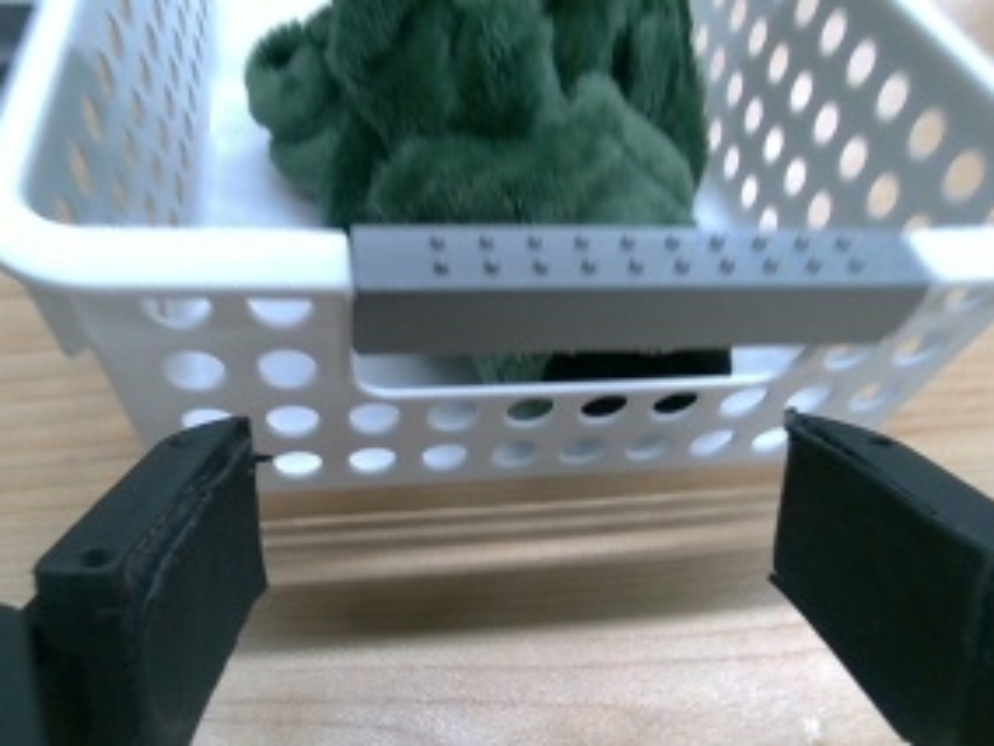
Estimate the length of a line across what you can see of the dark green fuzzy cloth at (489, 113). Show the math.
Actual size ≈ 12.4 cm
Edge pixels: (253, 113), (705, 113)
Size in pixels = 705 − 253 = 452 px
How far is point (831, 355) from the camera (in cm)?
13.5
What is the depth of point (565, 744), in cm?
13.7
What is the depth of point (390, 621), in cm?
14.8
